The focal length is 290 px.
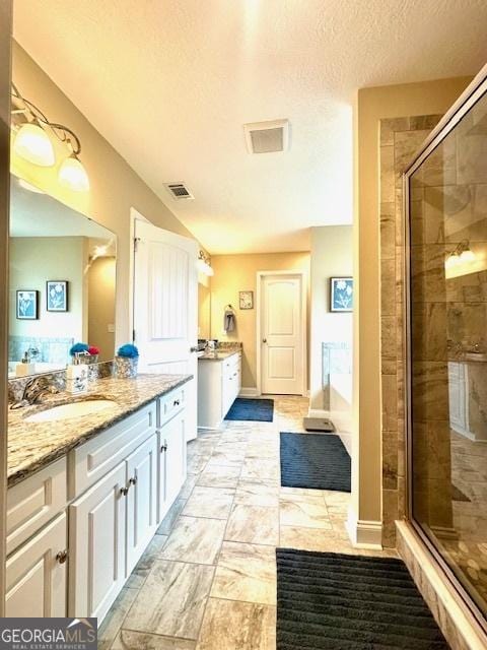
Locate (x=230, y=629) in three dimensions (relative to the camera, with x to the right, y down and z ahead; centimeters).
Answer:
(-5, 119, 112)

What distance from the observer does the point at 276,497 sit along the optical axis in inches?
80.1

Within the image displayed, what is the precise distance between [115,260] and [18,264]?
2.49ft

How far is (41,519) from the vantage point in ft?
2.63

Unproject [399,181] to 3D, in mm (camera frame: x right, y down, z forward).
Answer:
(844, -778, 1561)

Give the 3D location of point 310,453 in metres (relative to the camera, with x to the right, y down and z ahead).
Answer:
(0.64, 1.22, 2.74)

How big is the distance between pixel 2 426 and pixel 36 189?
4.46ft

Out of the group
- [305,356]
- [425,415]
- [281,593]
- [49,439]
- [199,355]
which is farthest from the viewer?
[305,356]

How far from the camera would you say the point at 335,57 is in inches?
54.4

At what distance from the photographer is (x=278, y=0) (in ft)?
3.72

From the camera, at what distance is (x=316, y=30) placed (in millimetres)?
1254

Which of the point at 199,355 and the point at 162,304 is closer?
the point at 162,304

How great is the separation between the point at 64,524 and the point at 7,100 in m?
1.10

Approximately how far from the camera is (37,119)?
1314 mm

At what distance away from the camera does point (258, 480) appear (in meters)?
2.25

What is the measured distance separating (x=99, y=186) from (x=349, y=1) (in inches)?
64.6

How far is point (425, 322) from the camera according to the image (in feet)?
5.10

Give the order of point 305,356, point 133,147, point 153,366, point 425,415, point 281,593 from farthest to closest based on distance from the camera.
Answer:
point 305,356, point 153,366, point 133,147, point 425,415, point 281,593

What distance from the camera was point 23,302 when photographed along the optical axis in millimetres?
1393

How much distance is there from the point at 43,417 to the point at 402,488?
1.82 m

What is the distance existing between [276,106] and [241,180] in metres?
0.88

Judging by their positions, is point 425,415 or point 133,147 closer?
point 425,415
